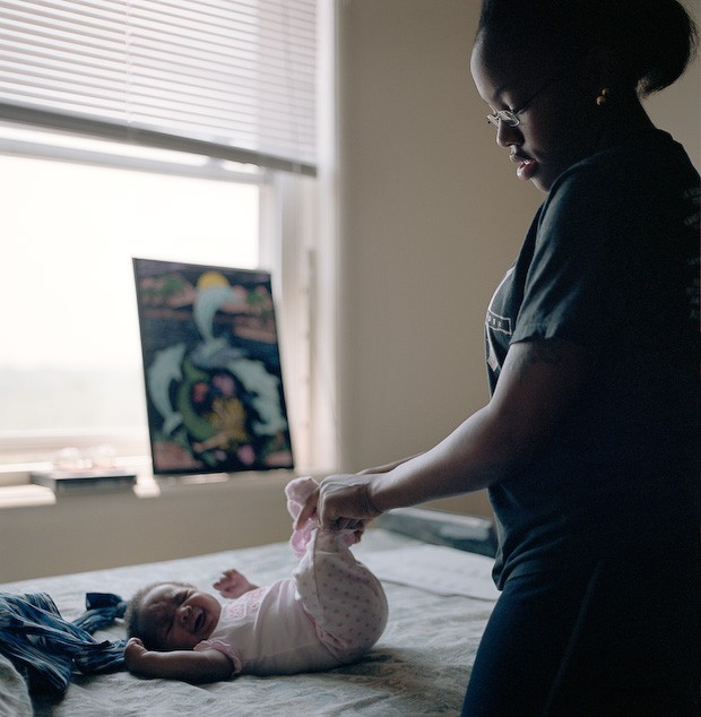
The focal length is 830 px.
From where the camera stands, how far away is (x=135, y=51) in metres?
2.59

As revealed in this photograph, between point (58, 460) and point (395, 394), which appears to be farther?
point (395, 394)

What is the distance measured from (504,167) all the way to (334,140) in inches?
30.0

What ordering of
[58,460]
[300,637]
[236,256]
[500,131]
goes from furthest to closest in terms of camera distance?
[236,256] > [58,460] > [300,637] > [500,131]

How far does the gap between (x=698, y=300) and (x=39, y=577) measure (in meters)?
2.00

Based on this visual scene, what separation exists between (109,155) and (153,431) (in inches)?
35.8

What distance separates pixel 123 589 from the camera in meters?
1.77

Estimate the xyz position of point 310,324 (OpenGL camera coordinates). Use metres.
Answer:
(-0.14, 0.12, -2.97)

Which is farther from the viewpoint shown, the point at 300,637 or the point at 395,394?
the point at 395,394

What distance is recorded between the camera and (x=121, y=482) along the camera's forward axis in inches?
95.9

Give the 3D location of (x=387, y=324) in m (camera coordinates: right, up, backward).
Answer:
(0.13, 0.13, -3.01)

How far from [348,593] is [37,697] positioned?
505 millimetres

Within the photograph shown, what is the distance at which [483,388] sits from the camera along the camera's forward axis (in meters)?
3.19

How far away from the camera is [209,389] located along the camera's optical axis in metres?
2.66

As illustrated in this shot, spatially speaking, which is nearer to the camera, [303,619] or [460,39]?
[303,619]

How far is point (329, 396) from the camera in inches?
115

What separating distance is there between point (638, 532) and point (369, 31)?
2536 mm

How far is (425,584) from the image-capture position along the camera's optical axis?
1871 mm

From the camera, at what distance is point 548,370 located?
0.81 m

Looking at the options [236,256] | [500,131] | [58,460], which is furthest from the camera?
[236,256]

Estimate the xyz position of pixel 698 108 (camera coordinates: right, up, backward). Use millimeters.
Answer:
(1067, 769, -2547)

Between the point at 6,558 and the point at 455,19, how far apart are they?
8.01 feet

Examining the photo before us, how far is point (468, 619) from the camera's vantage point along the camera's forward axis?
5.34 ft
